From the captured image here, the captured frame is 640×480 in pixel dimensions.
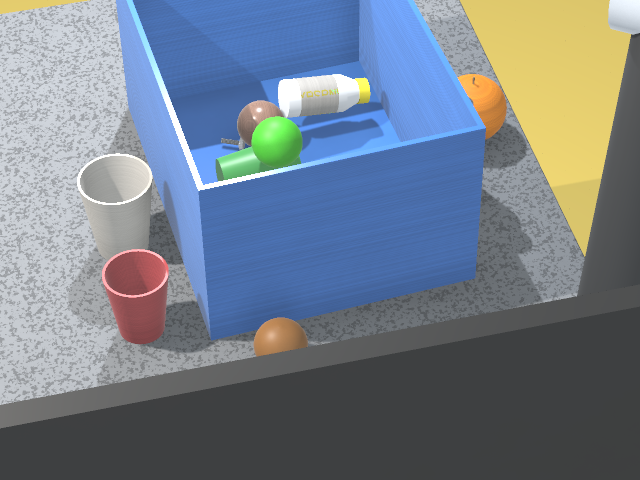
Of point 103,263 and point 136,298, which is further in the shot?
point 103,263

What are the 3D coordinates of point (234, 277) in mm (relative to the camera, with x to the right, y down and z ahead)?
(-88, 39, 1817)

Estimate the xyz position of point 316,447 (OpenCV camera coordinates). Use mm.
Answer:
(-2, 147, 1245)

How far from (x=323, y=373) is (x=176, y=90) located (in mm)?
1004

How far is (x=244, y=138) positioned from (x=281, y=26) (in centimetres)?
16.1

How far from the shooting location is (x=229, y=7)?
207.8cm

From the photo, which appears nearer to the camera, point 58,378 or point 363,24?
point 58,378

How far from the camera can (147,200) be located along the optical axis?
1906 millimetres

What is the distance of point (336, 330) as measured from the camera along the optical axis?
1.881 meters

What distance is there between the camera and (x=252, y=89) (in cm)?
216.0

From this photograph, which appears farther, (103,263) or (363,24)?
(363,24)

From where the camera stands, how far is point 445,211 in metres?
1.844

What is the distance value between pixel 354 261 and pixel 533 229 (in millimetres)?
245

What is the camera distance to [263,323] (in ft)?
6.164

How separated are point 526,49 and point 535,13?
0.395 ft

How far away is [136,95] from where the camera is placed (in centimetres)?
203.8

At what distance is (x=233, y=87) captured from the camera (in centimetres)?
216.3
